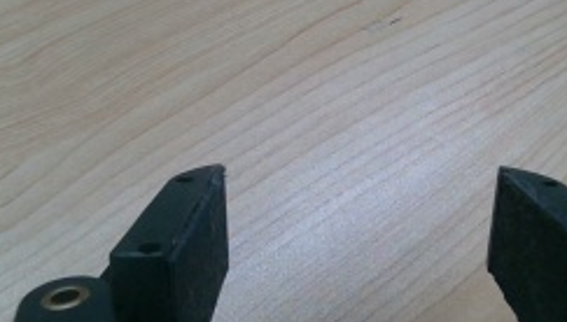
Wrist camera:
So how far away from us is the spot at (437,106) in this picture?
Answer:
7.5 in.
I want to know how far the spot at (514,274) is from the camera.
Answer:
It's 3.6 in away.
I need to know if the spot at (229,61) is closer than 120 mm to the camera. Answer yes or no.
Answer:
No
